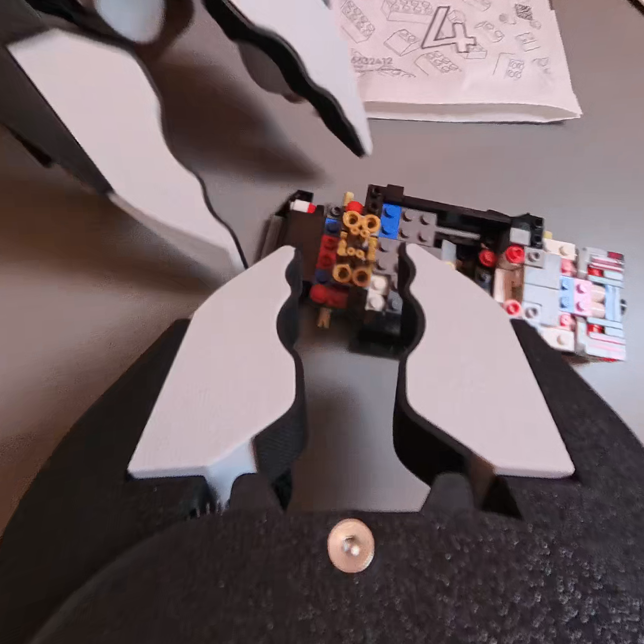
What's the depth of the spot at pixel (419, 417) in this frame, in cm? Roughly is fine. 7 cm.
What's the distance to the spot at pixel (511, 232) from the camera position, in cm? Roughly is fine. 16 cm.
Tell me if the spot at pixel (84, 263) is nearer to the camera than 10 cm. No.
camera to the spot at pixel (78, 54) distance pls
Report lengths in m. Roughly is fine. 0.10 m.
